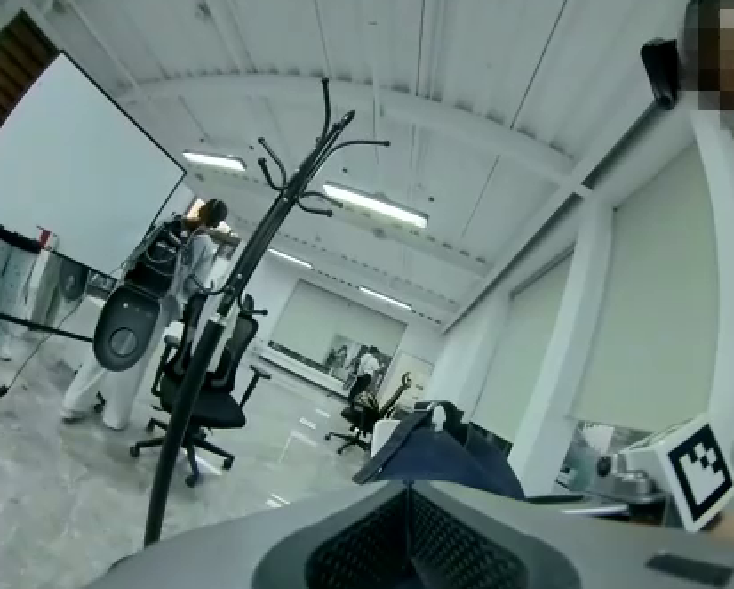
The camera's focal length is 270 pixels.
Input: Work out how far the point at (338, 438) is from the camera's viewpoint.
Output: ~3.21 metres
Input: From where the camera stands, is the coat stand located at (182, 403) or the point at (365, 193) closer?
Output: the coat stand located at (182, 403)
